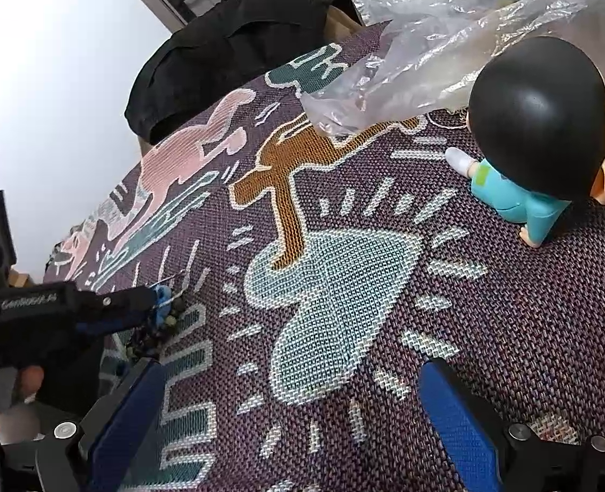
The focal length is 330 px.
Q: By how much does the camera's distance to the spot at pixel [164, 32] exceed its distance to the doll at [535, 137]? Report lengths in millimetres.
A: 1151 millimetres.
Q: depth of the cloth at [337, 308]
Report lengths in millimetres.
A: 166 millimetres.
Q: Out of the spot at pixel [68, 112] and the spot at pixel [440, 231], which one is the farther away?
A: The spot at pixel [68, 112].
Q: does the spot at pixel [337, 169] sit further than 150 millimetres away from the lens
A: Yep.
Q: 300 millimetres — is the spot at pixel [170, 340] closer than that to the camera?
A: Yep.
